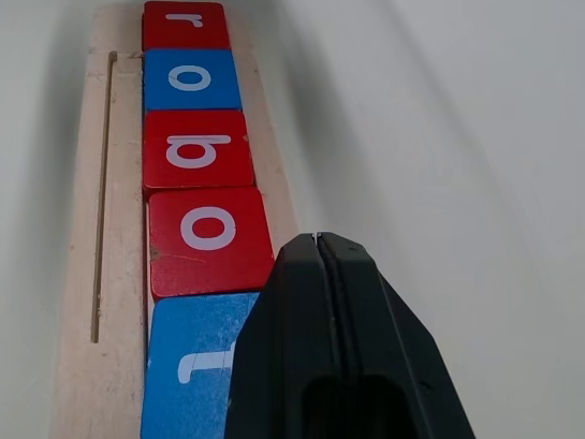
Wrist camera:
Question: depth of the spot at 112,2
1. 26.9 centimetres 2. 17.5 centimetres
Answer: 2

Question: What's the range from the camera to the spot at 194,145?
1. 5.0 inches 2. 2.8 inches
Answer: 1

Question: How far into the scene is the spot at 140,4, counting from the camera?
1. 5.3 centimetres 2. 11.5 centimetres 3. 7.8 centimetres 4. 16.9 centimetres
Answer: 4

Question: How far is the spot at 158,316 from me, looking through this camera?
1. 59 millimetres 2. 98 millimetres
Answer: 2

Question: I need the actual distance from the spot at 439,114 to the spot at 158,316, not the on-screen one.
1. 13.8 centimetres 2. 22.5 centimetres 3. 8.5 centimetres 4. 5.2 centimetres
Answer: 1

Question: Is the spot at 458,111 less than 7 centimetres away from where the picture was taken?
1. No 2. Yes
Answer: 1

